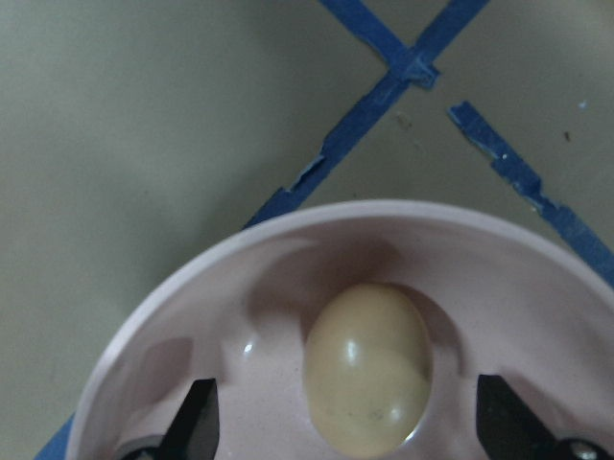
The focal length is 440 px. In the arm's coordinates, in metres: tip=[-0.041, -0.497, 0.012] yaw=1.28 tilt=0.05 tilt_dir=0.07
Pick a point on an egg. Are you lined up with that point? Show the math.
Egg: at (367, 349)
Spot straight below the gripper: (343, 390)
Error right in the picture: about 0.005 m
Error up in the picture: about 0.024 m
Picture right, in the arm's axes = (cos(yaw), sin(yaw)) = (cos(1.28), sin(1.28)) = (0.287, 0.958)
Picture up, in the arm's axes = (-sin(yaw), cos(yaw)) = (-0.958, 0.287)
Move = error right * picture right + error up * picture up = 0.005 * (0.287, 0.958) + 0.024 * (-0.958, 0.287) = (-0.022, 0.012) m
Target = tip + move = (-0.041, -0.497) + (-0.022, 0.012) = (-0.063, -0.485) m
Distance to move = sqrt((-0.022)^2 + 0.012^2) = 0.025 m
Lined up (within 0.02 m)? 0.025 >= 0.02, so no
